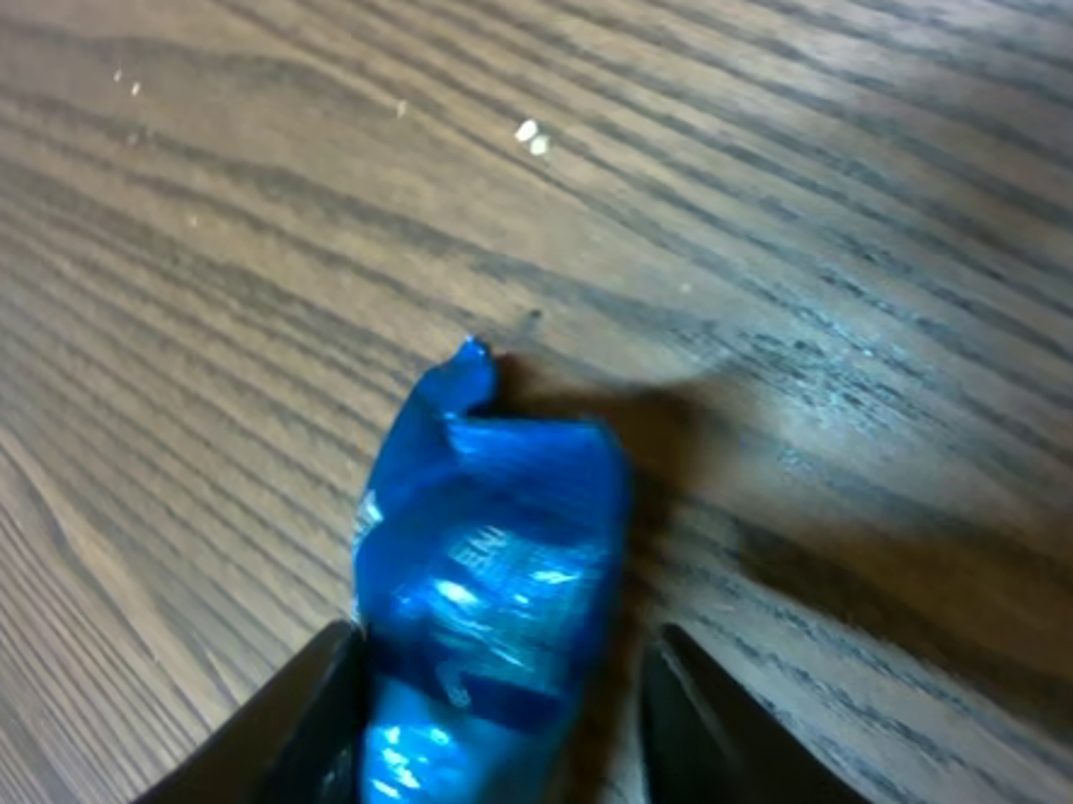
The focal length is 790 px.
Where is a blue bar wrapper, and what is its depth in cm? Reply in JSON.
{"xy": [497, 492], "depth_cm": 9.4}
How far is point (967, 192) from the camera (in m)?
0.092
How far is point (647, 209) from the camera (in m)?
0.111
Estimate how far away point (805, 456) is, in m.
0.103
